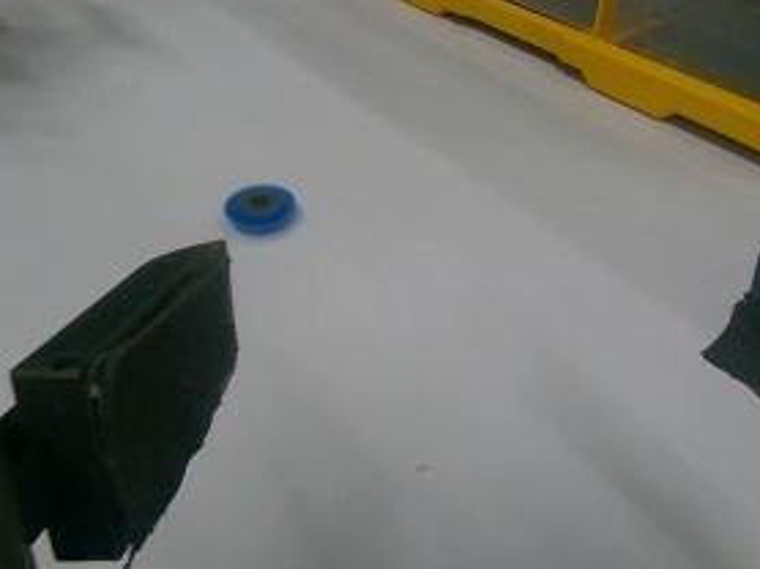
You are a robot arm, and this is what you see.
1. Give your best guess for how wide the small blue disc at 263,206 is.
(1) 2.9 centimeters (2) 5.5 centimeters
1
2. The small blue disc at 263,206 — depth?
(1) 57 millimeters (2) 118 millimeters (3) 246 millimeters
3
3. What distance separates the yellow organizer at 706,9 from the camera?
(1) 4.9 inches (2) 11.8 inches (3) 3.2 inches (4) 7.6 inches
2
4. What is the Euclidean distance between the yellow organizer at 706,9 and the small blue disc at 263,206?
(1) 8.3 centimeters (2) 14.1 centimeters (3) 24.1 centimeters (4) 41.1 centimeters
3
